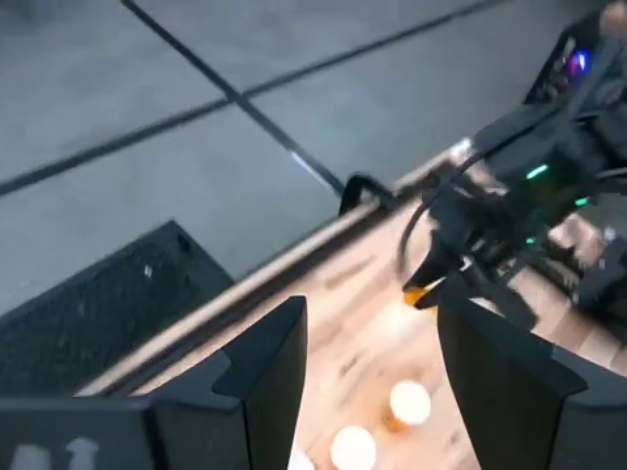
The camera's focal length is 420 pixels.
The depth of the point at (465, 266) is 0.39 m.
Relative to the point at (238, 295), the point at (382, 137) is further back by 1.62 m.
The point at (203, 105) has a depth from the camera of 2.19 m.
